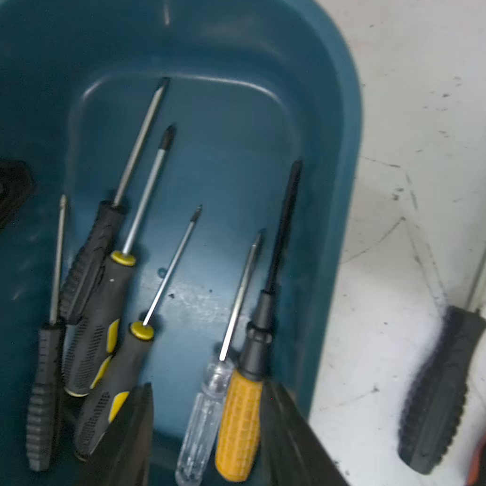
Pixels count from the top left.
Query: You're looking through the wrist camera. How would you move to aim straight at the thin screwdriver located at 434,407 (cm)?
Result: right: 10.4 centimetres, down: 4.5 centimetres
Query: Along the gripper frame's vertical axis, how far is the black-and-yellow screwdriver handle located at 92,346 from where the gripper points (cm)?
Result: down: 5.3 centimetres
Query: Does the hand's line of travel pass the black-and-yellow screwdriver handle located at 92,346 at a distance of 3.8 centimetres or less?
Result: no
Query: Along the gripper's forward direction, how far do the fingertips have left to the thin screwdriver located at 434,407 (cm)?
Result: 3.2 centimetres
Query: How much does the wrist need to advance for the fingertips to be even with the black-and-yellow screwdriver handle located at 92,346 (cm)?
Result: 7.0 centimetres
